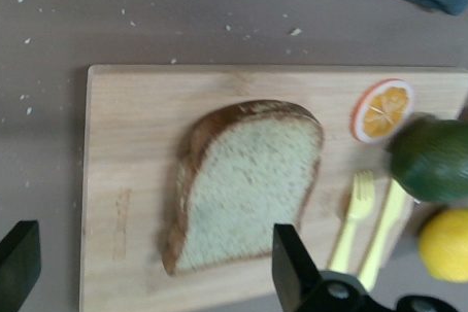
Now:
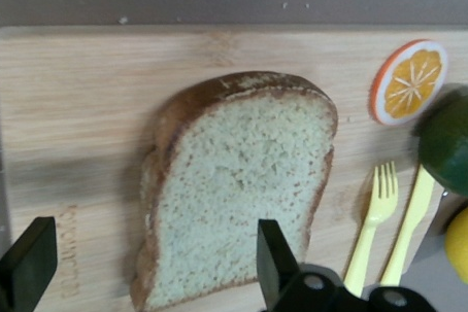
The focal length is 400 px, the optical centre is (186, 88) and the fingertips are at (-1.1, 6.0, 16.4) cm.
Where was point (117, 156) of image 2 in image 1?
[162, 156]
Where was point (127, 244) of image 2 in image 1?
[163, 222]
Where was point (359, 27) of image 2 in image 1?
[344, 68]
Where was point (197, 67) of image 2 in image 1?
[223, 96]
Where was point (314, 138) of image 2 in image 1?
[306, 150]
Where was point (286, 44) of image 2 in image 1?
[287, 81]
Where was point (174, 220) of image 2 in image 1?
[201, 205]
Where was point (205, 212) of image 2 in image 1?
[223, 201]
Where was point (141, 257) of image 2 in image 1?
[173, 232]
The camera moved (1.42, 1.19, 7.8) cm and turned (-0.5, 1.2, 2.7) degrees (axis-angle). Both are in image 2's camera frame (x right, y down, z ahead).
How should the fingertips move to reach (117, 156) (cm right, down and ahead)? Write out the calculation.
Same point in image 1: (162, 156)
Lens distortion: small
Corrected for the turn = (162, 156) rotated by (0.5, -1.2, -2.7) degrees = (157, 154)
Parallax in x = 157 − 117 = 40 px
Pixels from centre = 157 − 186 = -29 px
Depth = (focal length × move right − pixels from centre × move ahead) / parallax = (400 × 1.42 − (-29) × 7.8) / 40 = (568 − (-226.2)) / 40 = 794.2 / 40 = 19.9 cm
Right of the camera = (x − centre x) × depth / focal length = (117 − 186) × 19.9 / 400 = -3.4 cm
Down from the camera = (y − centre y) × depth / focal length = (156 − 88) × 19.9 / 400 = 3.4 cm
From the fingertips = (right, down, depth) − fingertips = (-3.4, 3.4, 19.9) − (-1.1, 6.0, 16.4) = (-2.3, -2.6, 3.5) cm
Is that point where the fingertips would close? no
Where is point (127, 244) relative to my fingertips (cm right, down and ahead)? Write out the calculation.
Same point in image 1: (163, 222)
Lens distortion: small
Corrected for the turn = (163, 222) rotated by (0.5, -1.2, -2.7) degrees = (161, 219)
Parallax in x = 161 − 127 = 34 px
Pixels from centre = 161 − 186 = -25 px
Depth = (focal length × move right − pixels from centre × move ahead) / parallax = (400 × 1.42 − (-25) × 7.8) / 34 = (568 − (-195)) / 34 = 763 / 34 = 22.4 cm
Right of the camera = (x − centre x) × depth / focal length = (127 − 186) × 22.4 / 400 = -3.3 cm
Down from the camera = (y − centre y) × depth / focal length = (244 − 88) × 22.4 / 400 = 8.7 cm
From the fingertips = (right, down, depth) − fingertips = (-3.3, 8.7, 22.4) − (-1.1, 6.0, 16.4) = (-2.2, 2.7, 6.0) cm
Is that point where the fingertips would close? no
